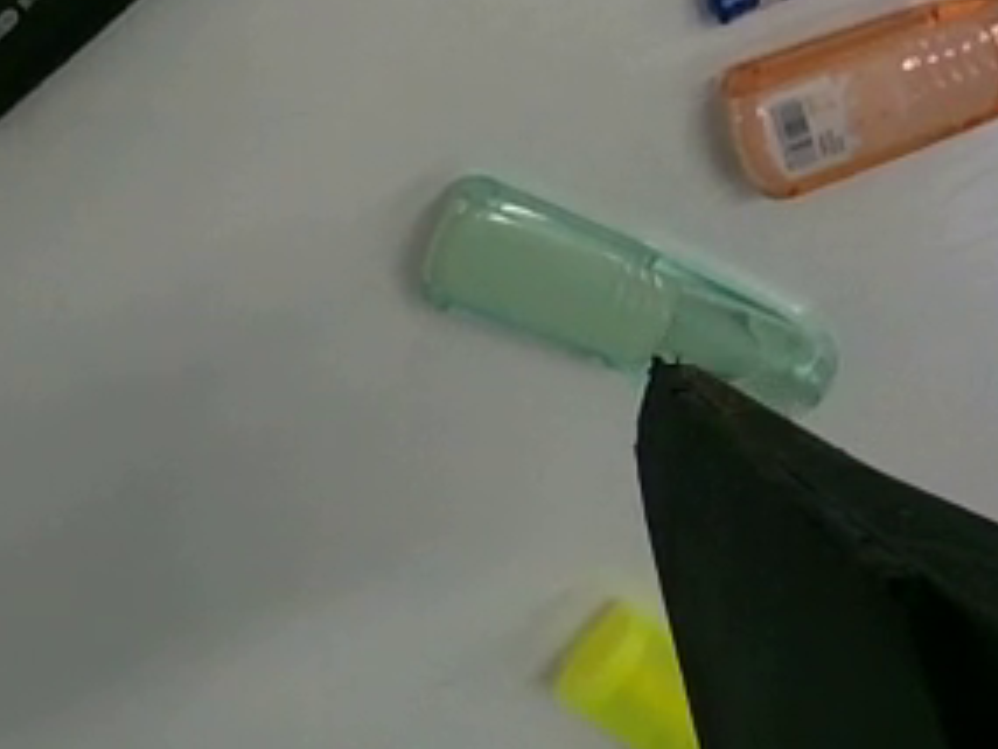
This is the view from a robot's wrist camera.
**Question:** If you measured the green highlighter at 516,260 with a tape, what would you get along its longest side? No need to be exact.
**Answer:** 3in

